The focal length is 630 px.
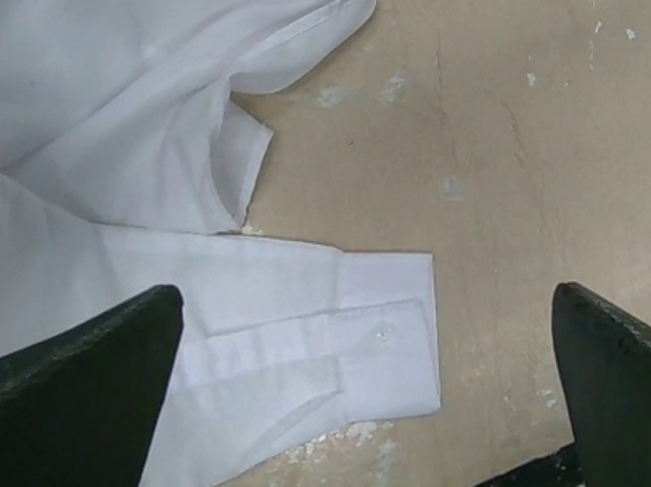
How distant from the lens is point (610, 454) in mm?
108

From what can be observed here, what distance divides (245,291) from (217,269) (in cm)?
2.0

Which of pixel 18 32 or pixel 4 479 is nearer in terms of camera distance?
pixel 4 479

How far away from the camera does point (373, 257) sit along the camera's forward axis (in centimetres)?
37.4

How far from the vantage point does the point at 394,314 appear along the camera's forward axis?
0.377 m

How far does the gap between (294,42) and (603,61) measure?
0.195 metres

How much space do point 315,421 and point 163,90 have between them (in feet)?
0.679

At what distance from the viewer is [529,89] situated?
0.369 m

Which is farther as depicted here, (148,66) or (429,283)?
(429,283)

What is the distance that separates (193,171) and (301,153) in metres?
0.065

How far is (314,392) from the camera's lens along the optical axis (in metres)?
0.379

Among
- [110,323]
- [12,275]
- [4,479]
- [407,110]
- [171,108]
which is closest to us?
[4,479]

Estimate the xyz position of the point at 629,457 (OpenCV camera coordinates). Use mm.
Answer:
(49, 35, 99)

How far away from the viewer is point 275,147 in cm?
37.1

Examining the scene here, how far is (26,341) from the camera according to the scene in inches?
12.28

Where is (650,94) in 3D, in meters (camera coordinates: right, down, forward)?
(0.206, -0.094, 0.369)

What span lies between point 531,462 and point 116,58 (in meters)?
0.342

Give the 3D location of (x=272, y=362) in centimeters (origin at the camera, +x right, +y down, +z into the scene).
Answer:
(-3.0, 6.8, 37.6)

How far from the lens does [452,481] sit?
39.3 cm

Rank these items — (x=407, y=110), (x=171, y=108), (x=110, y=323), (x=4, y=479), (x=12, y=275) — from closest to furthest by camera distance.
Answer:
(x=4, y=479) < (x=110, y=323) < (x=12, y=275) < (x=171, y=108) < (x=407, y=110)

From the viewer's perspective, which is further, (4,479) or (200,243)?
(200,243)

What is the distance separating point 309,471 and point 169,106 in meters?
0.228

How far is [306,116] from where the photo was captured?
0.369 meters
